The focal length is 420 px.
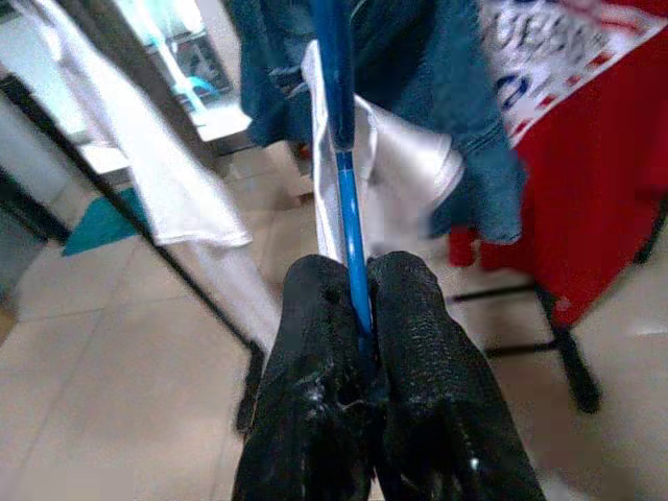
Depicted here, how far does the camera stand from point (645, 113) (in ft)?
1.43

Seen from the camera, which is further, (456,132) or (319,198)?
(456,132)

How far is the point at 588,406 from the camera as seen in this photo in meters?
0.78

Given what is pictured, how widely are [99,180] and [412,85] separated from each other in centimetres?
46.7

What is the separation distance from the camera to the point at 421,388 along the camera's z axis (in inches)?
2.27

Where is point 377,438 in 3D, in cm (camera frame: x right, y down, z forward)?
(0.7, 3.0, 6.4)

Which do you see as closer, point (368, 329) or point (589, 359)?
point (368, 329)

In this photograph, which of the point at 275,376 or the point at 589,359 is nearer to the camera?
the point at 275,376

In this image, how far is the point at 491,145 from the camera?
0.42 metres

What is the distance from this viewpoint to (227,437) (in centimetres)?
90.2

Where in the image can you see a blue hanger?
(344,204)

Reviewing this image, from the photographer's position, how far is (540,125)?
1.692 feet

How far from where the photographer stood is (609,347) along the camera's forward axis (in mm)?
842

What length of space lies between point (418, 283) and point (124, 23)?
146.0cm

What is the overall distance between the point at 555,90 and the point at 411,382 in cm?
52.0

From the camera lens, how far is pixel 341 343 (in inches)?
2.57

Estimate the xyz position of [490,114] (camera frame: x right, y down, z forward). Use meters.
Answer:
(0.149, -0.121, 0.400)

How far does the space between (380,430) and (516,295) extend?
38.55 inches
